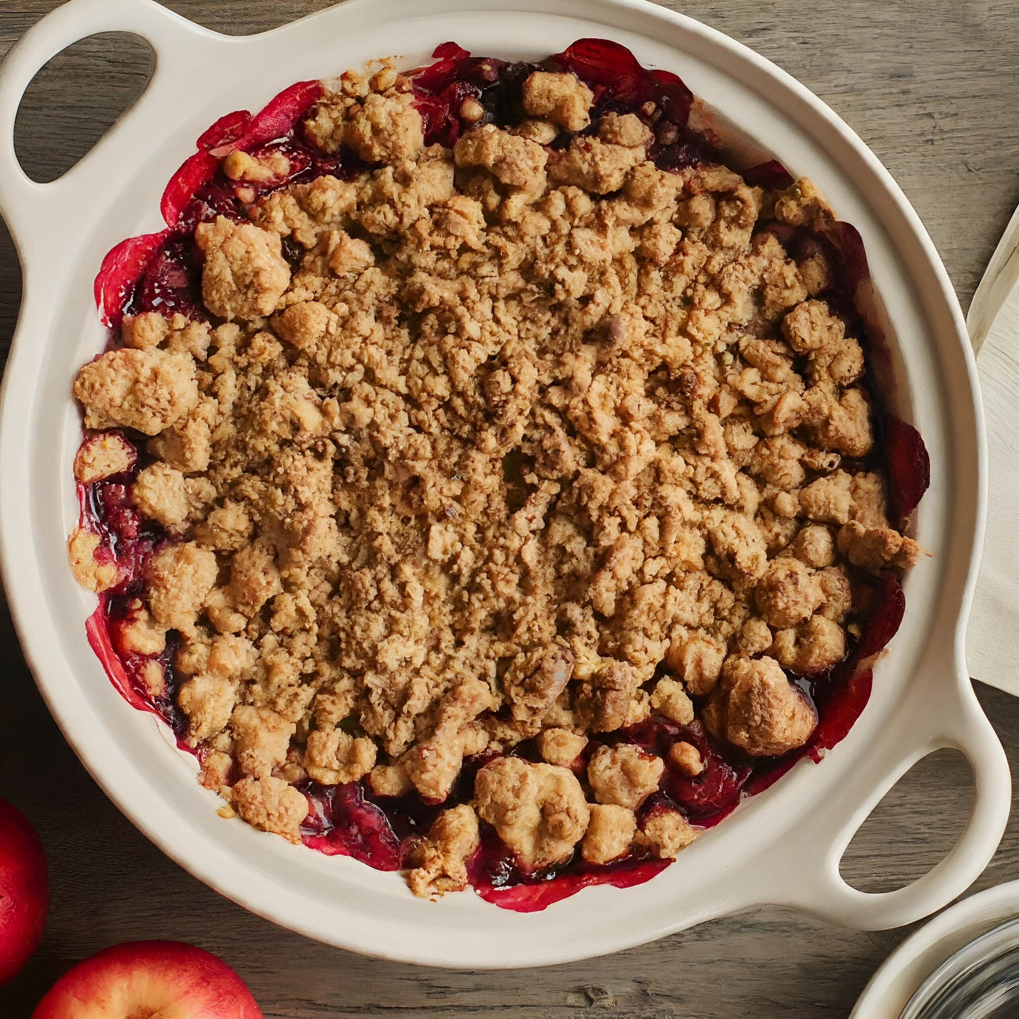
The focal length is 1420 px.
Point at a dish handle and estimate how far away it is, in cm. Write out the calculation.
Pixel: (862, 794)
Opposite edges: (805, 910), (986, 721)
Apparent size = sqrt((986 - 805)^2 + (910 - 721)^2) = 262 px
True size: about 8.0 cm
Distance from the camera = focal length * true size / apparent size = 1420 * 8.0 / 262 = 43.4 cm
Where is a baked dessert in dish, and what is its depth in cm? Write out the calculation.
Pixel: (490, 474)
Opposite edges: (221, 119), (735, 804)
Apparent size = sqrt((735 - 221)^2 + (804 - 119)^2) = 856 px
True size: about 26.2 cm
Distance from the camera = focal length * true size / apparent size = 1420 * 26.2 / 856 = 43.5 cm
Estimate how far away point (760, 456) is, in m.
0.437
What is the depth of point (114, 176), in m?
0.421
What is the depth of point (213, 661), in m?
0.434
